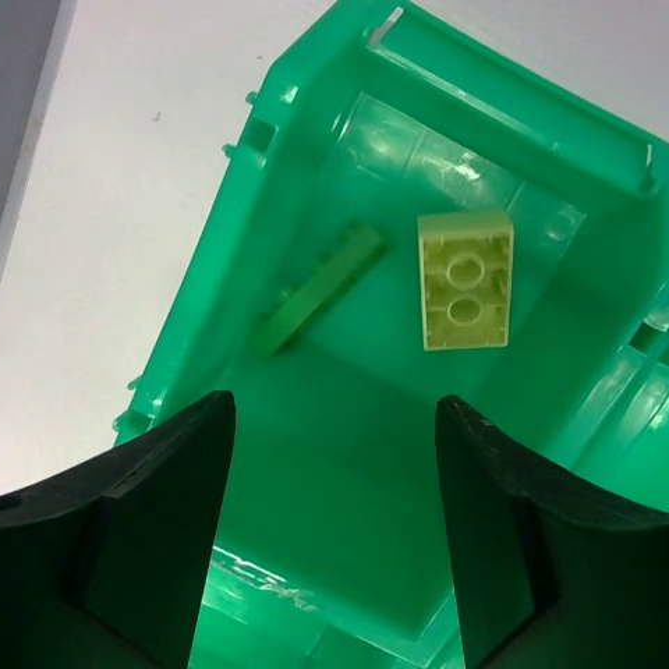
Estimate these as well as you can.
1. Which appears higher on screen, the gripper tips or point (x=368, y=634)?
In the image, the gripper tips appear higher than point (x=368, y=634).
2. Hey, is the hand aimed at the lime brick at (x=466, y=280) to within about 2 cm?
No.
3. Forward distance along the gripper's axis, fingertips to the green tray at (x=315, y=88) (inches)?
Around 2.4 in forward.
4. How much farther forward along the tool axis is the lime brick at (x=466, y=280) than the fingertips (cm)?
Around 5.1 cm forward.
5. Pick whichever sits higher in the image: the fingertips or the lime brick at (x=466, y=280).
In the image, the lime brick at (x=466, y=280) appears higher than the fingertips.
